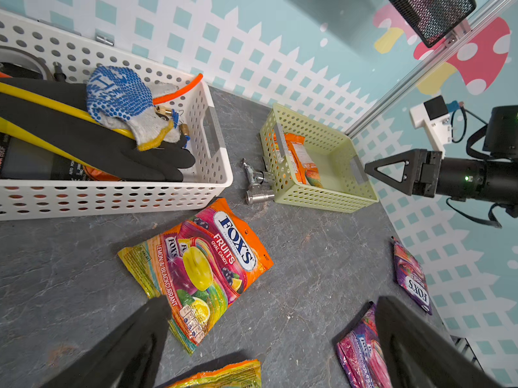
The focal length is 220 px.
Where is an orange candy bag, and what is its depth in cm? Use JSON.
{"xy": [199, 263], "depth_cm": 28.3}
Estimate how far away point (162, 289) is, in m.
0.254
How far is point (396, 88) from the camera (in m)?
0.797
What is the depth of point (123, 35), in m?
0.431
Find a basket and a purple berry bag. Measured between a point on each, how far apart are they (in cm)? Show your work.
Basket: pixel (340, 171), depth ~ 66.1 cm
Purple berry bag: pixel (409, 272), depth ~ 57.9 cm
Difference in the image plane ~ 30.1 cm
Depth difference = 66.1 - 57.9 = 8.2 cm
Straight-line distance = sqrt(difference in the image plane**2 + depth difference**2) = sqrt(30.1**2 + 8.2**2) = 31.2 cm
